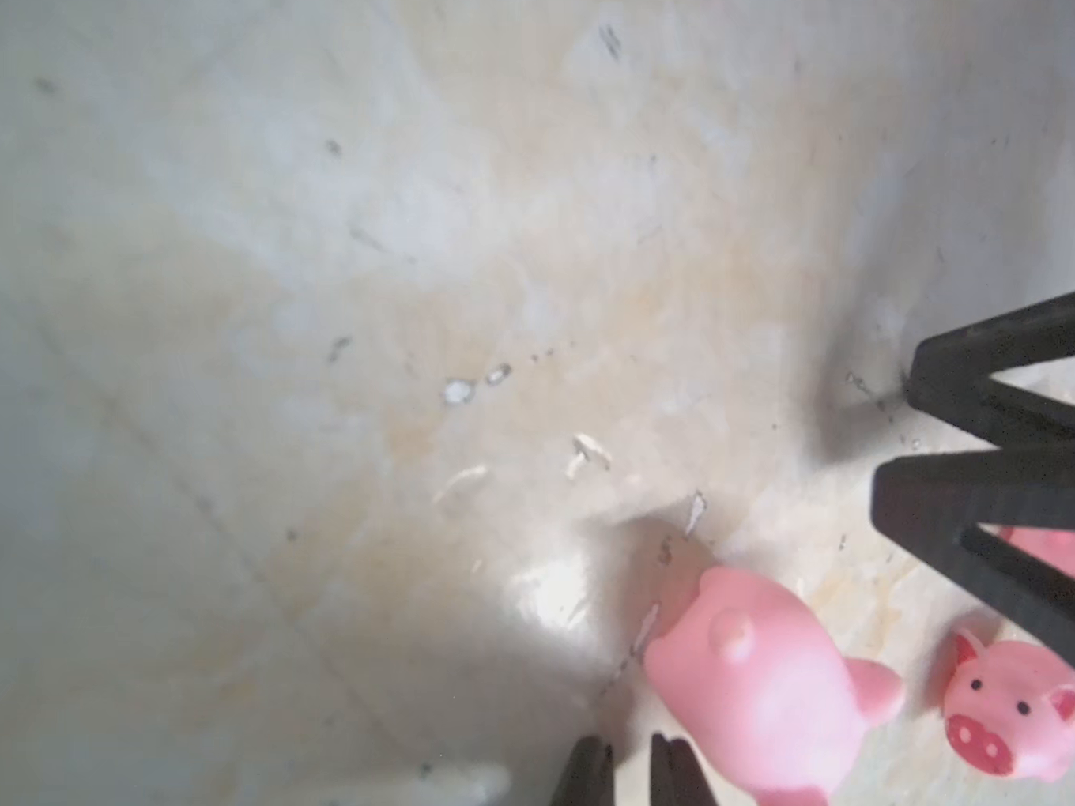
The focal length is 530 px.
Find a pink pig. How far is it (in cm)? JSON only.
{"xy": [753, 679], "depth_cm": 7.9}
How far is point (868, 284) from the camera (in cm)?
11.1
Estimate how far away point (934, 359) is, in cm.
11.0
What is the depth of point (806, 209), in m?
0.099
